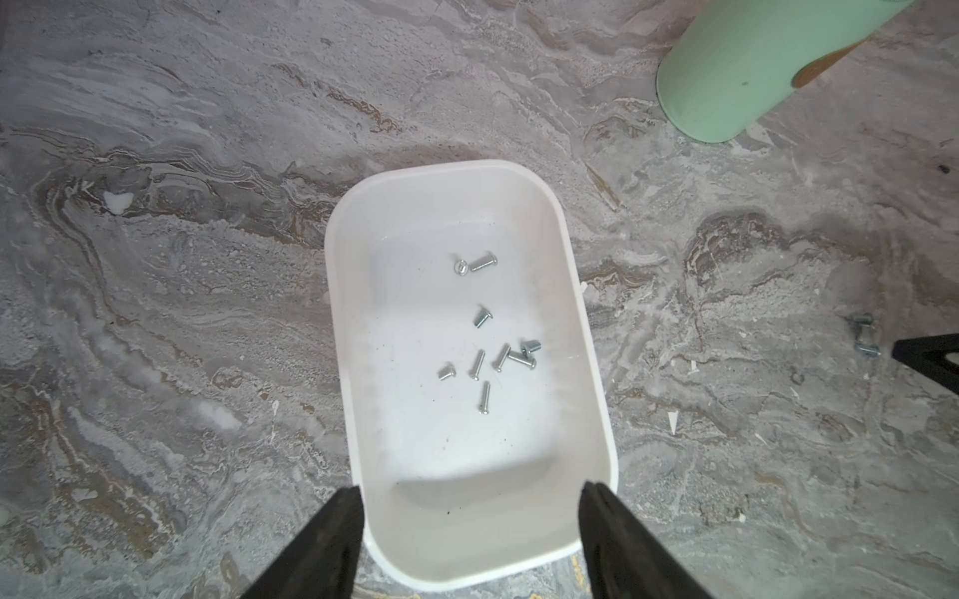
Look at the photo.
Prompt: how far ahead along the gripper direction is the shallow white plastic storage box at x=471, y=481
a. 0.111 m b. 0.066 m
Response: a

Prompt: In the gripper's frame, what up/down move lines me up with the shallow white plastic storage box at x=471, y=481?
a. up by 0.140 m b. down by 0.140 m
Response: b

